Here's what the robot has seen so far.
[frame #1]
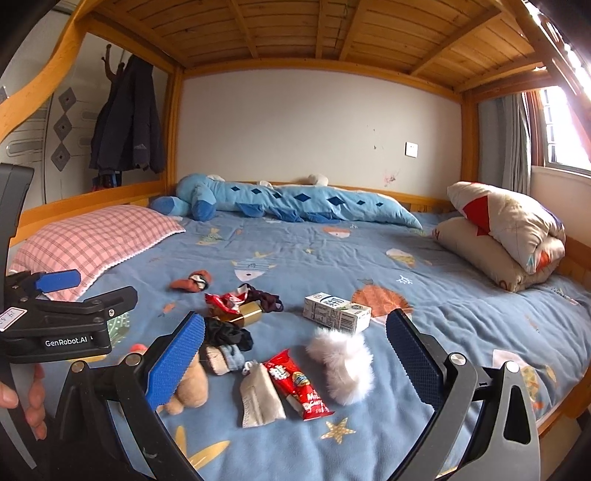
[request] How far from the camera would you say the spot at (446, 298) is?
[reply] It's 457 mm away.
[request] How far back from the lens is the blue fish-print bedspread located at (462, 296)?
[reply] That's 456 mm.
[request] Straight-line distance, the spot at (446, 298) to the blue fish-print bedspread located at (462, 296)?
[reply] The distance is about 59 mm.
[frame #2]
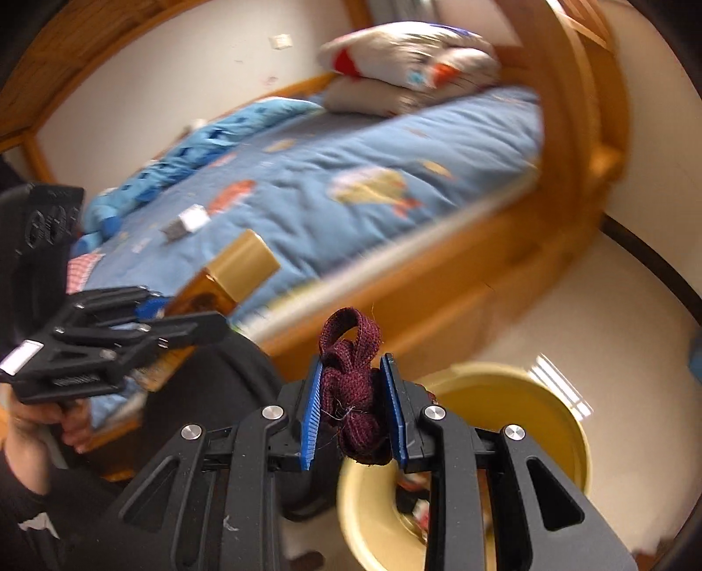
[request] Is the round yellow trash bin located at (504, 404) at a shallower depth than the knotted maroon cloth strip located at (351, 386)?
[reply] no
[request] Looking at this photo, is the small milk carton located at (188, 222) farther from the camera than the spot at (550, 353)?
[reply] no
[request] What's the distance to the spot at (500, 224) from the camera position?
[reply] Somewhere near 340 mm.
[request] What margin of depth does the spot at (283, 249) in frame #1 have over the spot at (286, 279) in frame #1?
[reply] Around 237 mm deeper.
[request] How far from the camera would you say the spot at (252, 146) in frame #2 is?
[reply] The depth is 936 mm.
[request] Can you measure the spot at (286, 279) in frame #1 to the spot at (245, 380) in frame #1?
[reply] Close to 318 mm.
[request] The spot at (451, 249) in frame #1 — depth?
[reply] It's 802 mm away.
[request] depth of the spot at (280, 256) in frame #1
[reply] Depth: 702 mm.
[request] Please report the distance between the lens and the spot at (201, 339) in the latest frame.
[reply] Approximately 128 mm.
